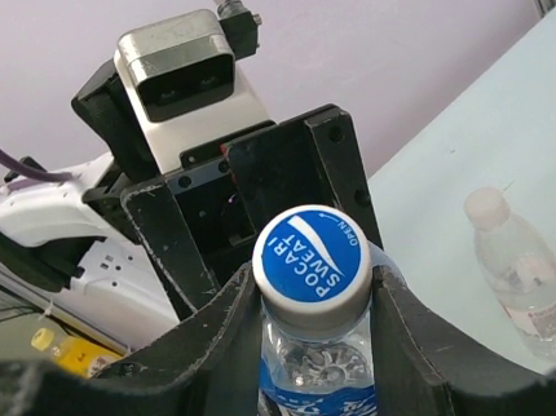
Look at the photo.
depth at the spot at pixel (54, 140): 76.6 centimeters
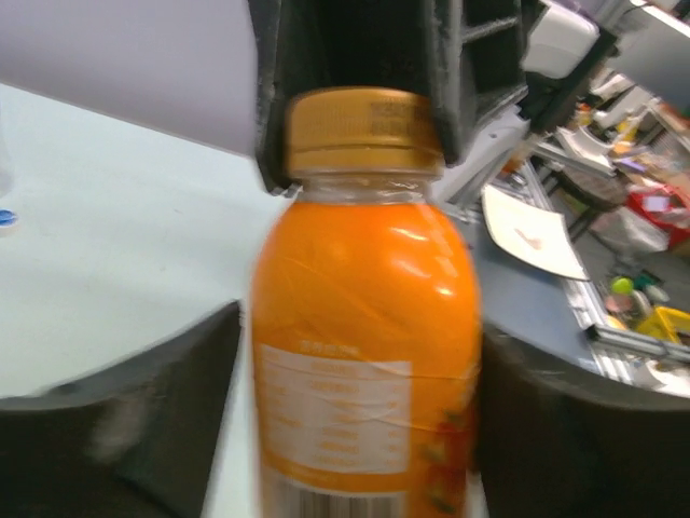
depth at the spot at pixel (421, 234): 9.6 centimeters
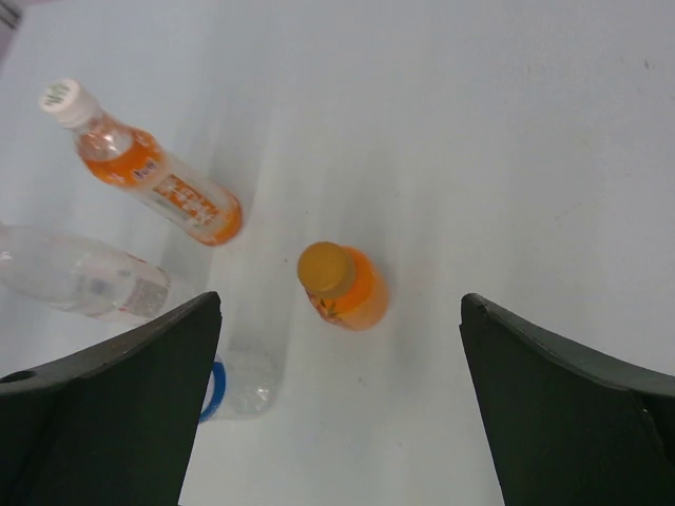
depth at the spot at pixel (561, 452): 8.1 centimeters
